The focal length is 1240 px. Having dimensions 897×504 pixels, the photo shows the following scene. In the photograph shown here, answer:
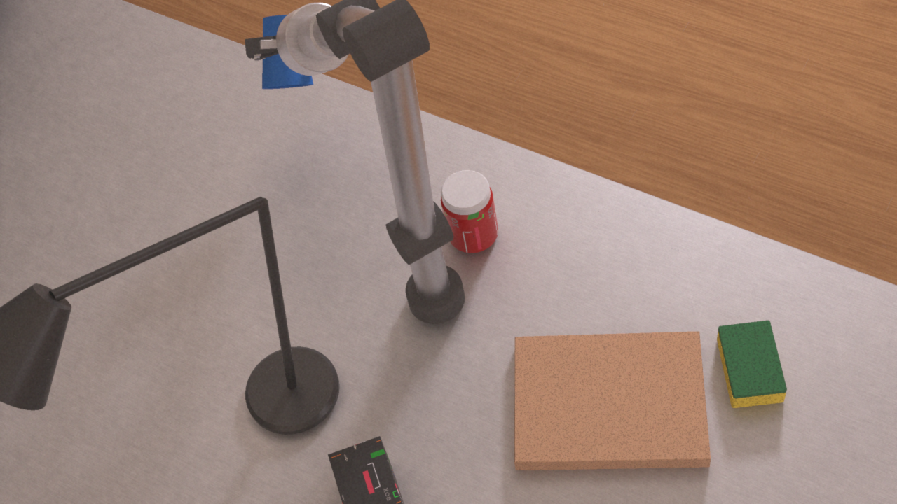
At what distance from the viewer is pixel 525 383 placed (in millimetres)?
1483

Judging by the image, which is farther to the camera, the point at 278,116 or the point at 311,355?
the point at 278,116

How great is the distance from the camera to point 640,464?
1422mm

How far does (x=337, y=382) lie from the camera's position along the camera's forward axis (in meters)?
1.526

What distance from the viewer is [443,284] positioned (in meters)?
1.529

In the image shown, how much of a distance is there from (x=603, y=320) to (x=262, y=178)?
52.5cm

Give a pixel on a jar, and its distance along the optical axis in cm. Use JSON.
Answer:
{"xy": [469, 211], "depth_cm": 154.0}

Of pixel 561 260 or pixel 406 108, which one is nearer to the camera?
pixel 406 108

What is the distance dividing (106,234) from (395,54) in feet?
2.457

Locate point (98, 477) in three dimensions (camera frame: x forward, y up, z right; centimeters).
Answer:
(151.0, -27.5, -42.5)

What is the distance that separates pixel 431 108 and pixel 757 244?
119.3cm

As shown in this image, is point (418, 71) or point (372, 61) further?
point (418, 71)

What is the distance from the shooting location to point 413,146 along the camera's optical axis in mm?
1259

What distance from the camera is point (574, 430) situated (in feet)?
4.731

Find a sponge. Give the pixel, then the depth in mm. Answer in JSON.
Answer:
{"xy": [751, 364], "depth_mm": 1451}

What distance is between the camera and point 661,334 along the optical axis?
149.6cm

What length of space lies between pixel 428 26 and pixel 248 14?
429mm

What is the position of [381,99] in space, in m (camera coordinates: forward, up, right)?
(1.187, 0.146, -0.064)

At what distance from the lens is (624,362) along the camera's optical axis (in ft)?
4.862
